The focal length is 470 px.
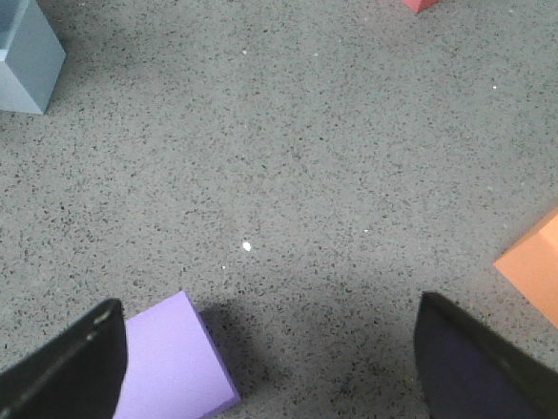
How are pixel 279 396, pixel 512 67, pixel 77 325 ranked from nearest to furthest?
pixel 77 325, pixel 279 396, pixel 512 67

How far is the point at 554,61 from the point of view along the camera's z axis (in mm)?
392

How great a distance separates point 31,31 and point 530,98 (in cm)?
37.8

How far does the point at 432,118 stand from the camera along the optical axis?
36.7cm

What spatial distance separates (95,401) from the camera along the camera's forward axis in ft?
0.316

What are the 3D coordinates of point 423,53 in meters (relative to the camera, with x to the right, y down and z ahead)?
(0.120, -0.129, 0.392)

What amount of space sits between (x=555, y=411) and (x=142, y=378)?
0.200 meters

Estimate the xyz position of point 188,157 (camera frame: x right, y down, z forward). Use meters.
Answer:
(-0.067, -0.038, 0.348)

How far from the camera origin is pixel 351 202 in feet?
1.104

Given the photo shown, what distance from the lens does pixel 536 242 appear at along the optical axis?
27.3 cm

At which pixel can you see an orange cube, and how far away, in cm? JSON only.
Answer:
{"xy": [546, 266], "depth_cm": 27.8}

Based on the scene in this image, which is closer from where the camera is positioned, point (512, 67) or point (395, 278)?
point (395, 278)

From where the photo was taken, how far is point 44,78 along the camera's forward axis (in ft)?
1.155

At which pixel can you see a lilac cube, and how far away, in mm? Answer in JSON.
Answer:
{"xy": [175, 366], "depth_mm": 233}

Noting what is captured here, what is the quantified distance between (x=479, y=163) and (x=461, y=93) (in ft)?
0.209

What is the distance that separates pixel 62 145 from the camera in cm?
34.9

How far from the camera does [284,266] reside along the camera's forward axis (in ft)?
1.040

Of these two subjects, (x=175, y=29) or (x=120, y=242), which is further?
(x=175, y=29)

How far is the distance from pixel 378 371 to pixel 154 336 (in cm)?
14.0
